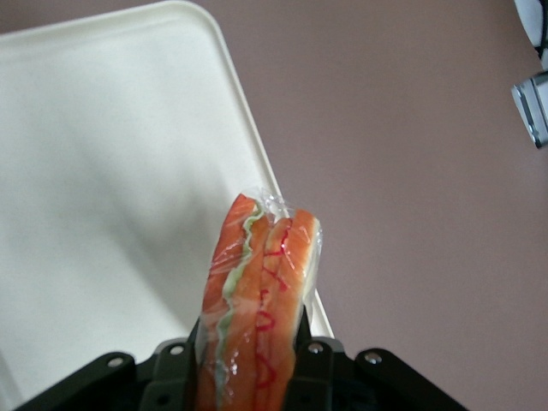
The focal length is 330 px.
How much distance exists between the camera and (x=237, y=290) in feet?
0.422

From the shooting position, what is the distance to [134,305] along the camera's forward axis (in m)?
0.276

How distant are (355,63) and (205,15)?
15.1cm

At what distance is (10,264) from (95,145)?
11.2cm

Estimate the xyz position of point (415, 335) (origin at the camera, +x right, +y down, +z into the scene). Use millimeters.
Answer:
(148, 139, 351)

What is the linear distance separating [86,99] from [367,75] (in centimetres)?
26.0

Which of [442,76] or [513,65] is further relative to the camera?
[513,65]

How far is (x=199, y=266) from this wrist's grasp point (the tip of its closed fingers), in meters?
0.147

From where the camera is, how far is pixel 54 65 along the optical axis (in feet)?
0.852

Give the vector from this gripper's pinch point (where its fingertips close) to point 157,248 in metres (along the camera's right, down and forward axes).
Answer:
(-0.093, -0.017, 0.125)

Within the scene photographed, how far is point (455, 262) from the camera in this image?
36.5 cm

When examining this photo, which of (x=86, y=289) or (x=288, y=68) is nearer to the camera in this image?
(x=86, y=289)

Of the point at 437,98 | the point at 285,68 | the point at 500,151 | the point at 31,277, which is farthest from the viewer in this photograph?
the point at 500,151

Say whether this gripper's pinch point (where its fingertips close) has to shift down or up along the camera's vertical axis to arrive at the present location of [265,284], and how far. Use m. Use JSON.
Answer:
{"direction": "up", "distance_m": 0.023}

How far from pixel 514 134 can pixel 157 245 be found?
41.4 centimetres

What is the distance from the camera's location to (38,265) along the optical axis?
10.11 inches

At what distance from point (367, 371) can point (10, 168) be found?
0.290 meters

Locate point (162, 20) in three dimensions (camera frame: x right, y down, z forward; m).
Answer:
(-0.099, -0.160, 0.281)

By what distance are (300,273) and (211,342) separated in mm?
42

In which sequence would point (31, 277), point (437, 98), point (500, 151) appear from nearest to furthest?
point (31, 277), point (437, 98), point (500, 151)

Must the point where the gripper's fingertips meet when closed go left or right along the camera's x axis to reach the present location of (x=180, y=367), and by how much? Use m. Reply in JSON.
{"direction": "left", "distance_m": 0.019}

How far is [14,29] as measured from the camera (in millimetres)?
254

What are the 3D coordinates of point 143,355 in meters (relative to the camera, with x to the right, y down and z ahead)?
(-0.114, 0.127, 0.278)

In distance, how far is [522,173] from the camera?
1.280ft

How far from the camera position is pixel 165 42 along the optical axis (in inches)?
11.12

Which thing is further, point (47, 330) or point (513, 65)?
point (513, 65)

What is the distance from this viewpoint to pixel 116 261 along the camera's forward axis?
27.2 cm
